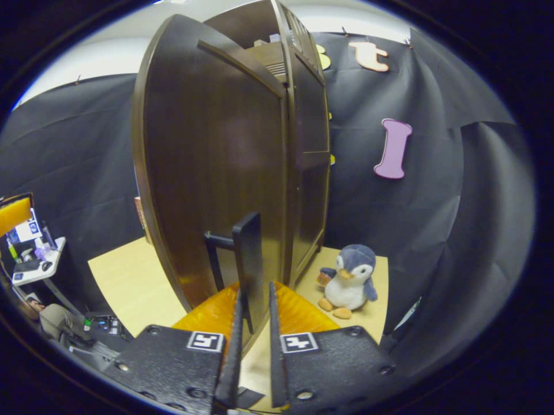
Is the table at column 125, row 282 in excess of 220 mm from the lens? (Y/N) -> N
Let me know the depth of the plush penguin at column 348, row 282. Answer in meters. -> Around 0.074 m.
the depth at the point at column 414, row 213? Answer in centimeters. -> Approximately 13.4 cm.
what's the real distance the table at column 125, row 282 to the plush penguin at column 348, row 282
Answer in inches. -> That's roughly 5.9 in.
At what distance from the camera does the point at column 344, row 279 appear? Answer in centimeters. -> Estimated at 7.5 cm.
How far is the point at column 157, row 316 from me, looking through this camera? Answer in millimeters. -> It's 72 mm away.
